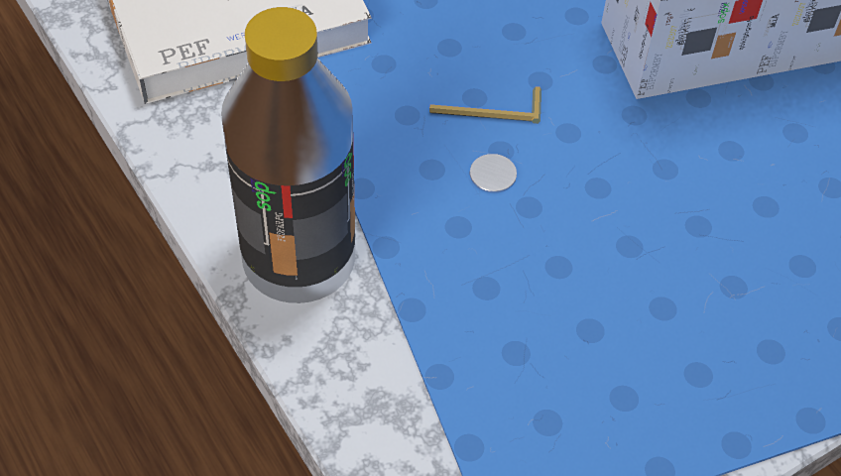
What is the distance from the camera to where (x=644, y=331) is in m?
0.669

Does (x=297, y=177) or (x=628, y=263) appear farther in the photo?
(x=628, y=263)

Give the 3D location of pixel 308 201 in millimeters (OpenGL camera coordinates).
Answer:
(-50, 16, -608)

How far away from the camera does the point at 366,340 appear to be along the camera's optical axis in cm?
66.5

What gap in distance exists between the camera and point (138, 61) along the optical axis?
28.84 inches

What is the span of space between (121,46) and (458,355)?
0.908 ft

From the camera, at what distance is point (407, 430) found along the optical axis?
0.637m

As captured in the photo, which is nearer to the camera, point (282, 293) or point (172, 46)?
point (282, 293)

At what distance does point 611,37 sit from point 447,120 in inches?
4.42

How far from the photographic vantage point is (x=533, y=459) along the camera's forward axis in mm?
628

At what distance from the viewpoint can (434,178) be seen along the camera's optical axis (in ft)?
2.361

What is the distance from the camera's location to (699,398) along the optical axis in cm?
64.9

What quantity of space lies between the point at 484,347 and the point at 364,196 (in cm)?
10.9

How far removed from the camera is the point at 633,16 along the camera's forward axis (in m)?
0.734

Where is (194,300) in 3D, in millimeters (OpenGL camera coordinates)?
(-233, -65, -1389)

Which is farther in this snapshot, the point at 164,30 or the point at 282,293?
the point at 164,30

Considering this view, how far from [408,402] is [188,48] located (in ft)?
0.783

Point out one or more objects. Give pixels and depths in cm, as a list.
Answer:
- bottle (291,162): 58.2 cm
